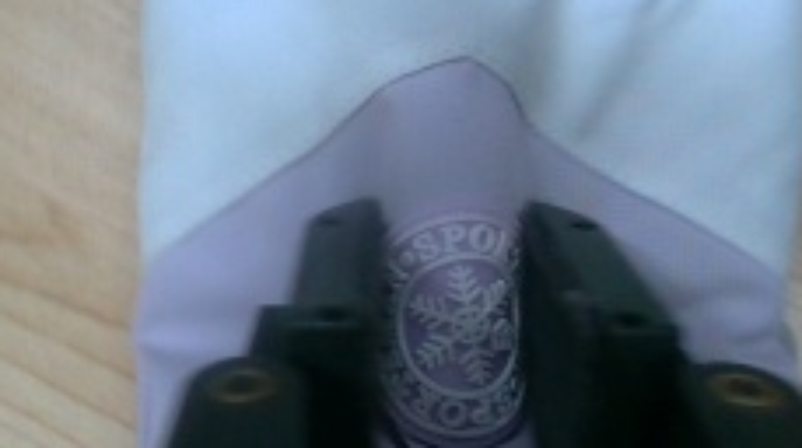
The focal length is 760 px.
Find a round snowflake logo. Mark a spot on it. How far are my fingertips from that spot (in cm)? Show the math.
Where the fingertips would meet: pixel (433, 292), depth ≈ 11.2 cm
Round snowflake logo: pixel (453, 383), depth ≈ 9.5 cm
Ahead = object depth − fingertip depth = 9.5 − 11.2 = -1.7 cm
Right of the fingertips ≈ 0.1 cm
Down from the fingertips ≈ 1.0 cm
Distance = √(ahead² + right² + down²) = √((-1.7)² + 0.1² + 1.0²) = 2.0 cm
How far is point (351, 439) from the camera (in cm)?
7.4
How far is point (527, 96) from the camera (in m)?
0.120
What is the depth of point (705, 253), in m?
0.111
